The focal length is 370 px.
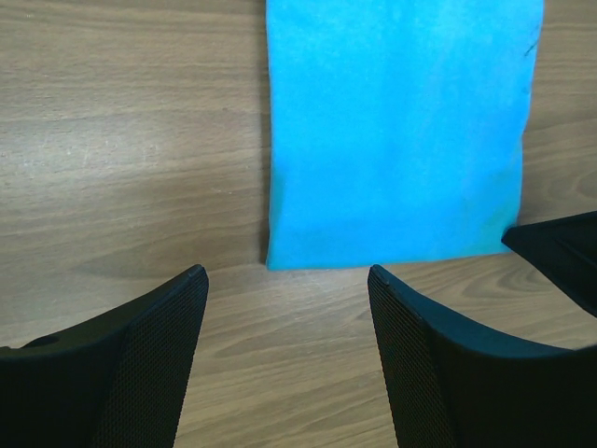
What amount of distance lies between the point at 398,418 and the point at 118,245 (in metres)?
0.169

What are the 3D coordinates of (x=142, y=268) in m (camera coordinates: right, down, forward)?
(-0.091, 0.023, 0.208)

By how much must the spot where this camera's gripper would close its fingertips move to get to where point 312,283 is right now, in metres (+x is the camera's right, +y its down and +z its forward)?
(0.014, 0.017, 0.093)

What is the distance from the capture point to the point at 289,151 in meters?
0.212

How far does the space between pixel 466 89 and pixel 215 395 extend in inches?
10.30

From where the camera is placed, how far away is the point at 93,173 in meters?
0.194

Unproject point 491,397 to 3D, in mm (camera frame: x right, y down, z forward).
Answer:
(29, 25, 54)

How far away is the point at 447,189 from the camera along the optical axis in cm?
25.1

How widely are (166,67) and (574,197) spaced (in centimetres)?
32.7

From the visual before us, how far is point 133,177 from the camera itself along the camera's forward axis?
0.657 ft

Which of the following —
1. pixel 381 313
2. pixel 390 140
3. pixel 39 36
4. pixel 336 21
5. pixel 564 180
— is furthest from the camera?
pixel 564 180

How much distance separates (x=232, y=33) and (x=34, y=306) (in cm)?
18.5

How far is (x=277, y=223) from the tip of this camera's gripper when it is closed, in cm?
7.1

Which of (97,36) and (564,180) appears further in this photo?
(564,180)

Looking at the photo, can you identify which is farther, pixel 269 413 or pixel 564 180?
pixel 564 180

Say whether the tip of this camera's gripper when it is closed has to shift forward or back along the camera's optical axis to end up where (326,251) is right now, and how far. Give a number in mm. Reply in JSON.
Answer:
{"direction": "forward", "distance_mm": 82}

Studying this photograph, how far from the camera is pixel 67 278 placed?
19.7 centimetres

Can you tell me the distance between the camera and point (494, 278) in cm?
29.0

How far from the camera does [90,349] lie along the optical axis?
0.229 feet

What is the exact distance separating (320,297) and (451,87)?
0.541 feet

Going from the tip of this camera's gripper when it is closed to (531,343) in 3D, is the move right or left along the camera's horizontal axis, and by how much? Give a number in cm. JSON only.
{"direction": "right", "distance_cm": 5.3}

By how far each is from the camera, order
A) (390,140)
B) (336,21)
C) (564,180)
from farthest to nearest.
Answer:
(564,180)
(390,140)
(336,21)

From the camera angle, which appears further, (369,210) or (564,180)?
(564,180)

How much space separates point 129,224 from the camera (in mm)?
203

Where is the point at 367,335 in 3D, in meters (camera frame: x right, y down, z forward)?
(0.048, 0.077, 0.261)

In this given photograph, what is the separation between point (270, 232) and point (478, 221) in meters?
0.152

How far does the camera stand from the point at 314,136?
21.6 cm
